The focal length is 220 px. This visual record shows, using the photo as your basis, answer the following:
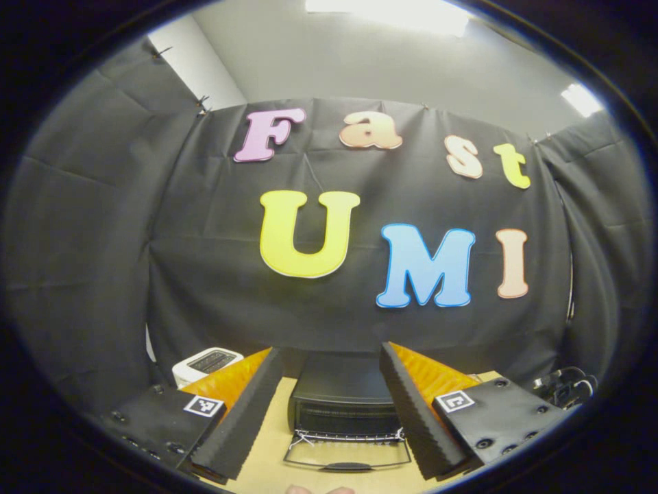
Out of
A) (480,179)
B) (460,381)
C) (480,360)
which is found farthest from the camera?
(480,179)

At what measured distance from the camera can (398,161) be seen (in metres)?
0.760

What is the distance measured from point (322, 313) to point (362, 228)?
356 mm

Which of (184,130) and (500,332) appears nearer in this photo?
(500,332)

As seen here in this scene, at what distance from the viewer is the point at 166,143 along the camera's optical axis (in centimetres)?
70.1

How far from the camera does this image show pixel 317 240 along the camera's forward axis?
0.749m

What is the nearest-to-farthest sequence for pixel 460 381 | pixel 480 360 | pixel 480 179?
pixel 460 381
pixel 480 360
pixel 480 179

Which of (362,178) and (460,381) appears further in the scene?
(362,178)

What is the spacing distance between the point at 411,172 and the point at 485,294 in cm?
59.6

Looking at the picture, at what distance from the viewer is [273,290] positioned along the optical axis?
0.719 meters

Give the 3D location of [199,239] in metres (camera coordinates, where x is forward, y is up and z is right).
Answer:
(0.751, 0.035, -0.507)

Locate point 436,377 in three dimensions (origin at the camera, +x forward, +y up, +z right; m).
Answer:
(0.085, -0.077, 0.057)

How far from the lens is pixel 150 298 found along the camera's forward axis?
26.57 inches

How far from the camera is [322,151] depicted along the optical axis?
0.808 metres

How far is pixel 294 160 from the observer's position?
81.6 centimetres

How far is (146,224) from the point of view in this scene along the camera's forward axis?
2.183ft

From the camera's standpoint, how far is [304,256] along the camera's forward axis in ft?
2.376

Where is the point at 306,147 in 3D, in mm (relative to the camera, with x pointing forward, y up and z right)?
(822, 470, -93)

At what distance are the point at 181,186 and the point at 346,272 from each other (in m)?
0.830

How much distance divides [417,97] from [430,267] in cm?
226.3

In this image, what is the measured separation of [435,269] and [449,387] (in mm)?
687

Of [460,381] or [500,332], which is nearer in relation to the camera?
[460,381]

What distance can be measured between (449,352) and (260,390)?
0.805 m
